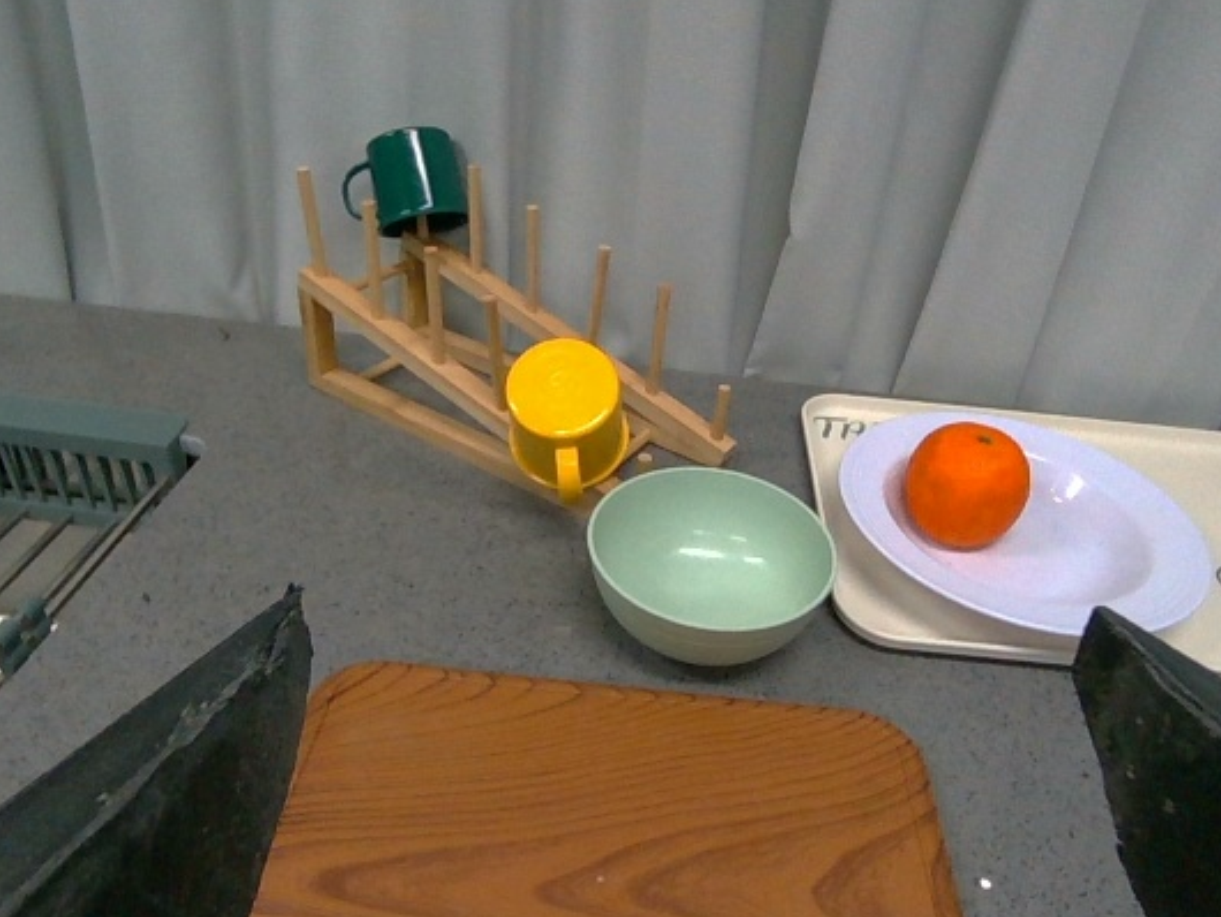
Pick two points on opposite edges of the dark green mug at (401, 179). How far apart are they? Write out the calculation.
Physical span: about 7.1 cm
Opposite edges: (397, 130), (407, 229)
Apparent span = sqrt((407 - 397)^2 + (229 - 130)^2) = 100 px
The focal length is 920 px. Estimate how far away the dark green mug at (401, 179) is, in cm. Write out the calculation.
Distance = focal length * physical span / apparent span = 920 * 7.1 / 100 = 65.3 cm
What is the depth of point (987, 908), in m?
0.386
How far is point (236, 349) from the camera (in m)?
0.771
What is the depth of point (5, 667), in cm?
50.0
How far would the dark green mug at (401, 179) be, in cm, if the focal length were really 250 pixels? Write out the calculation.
Distance = focal length * physical span / apparent span = 250 * 7.1 / 100 = 17.8 cm
